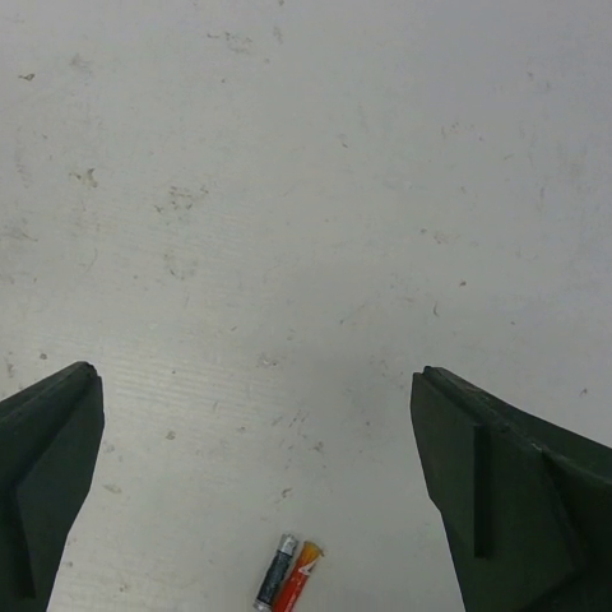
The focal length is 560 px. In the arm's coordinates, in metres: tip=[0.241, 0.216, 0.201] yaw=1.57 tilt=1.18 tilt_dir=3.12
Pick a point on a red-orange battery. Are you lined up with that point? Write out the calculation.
Red-orange battery: pixel (310, 553)
Spot straight below the gripper: (239, 433)
Gap right in the image ≈ 0.042 m
Gap up in the image ≈ -0.069 m
Image right, in the arm's axes = (cos(yaw), sin(yaw)) = (cos(1.57), sin(1.57)) = (0.001, 1.000)
Image up, in the arm's axes = (-sin(yaw), cos(yaw)) = (-1.000, 0.001)
Move = gap right × image right + gap up × image up = 0.042 × (0.001, 1.000) + (-0.069) × (-1.000, 0.001) = (0.069, 0.042) m
Goal = tip + move = (0.241, 0.216) + (0.069, 0.042) = (0.310, 0.258) m
Length of the move = √(0.069² + 0.042²) = 0.081 m
Lined up (within 0.02 m)? 0.081 ≥ 0.02, so no
